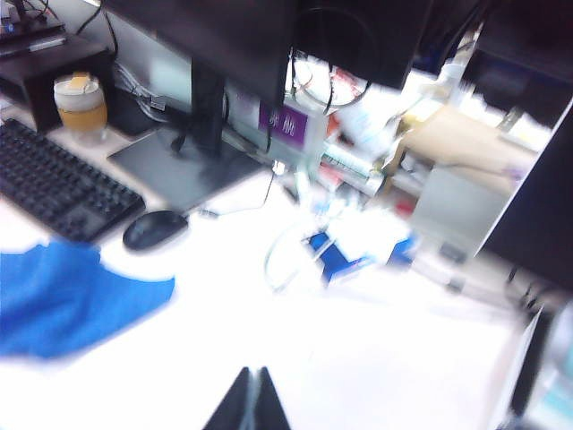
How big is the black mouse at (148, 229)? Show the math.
Physical span: about 9.7 cm
Edge pixels: (123, 242), (179, 214)
Span in the image = sqrt((179 - 123)^2 + (242 - 214)^2) = 63 px
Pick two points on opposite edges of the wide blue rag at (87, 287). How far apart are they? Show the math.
Physical span: about 13.9 cm
Edge pixels: (87, 245), (87, 346)
Span in the image = 346 - 245 = 101 px
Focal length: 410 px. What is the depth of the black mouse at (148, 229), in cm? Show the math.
Distance from the camera = focal length * physical span / span in the image = 410 * 9.7 / 63 = 63.1 cm
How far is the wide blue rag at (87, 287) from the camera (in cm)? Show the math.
Distance from the camera = focal length * physical span / span in the image = 410 * 13.9 / 101 = 56.4 cm
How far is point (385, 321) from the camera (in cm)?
60.4
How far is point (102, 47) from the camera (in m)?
0.894
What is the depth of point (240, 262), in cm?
65.6
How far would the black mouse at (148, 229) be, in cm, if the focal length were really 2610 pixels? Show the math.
Distance from the camera = focal length * physical span / span in the image = 2610 * 9.7 / 63 = 401.9 cm
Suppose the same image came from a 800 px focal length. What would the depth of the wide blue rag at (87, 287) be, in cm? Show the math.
Distance from the camera = focal length * physical span / span in the image = 800 * 13.9 / 101 = 110.1 cm
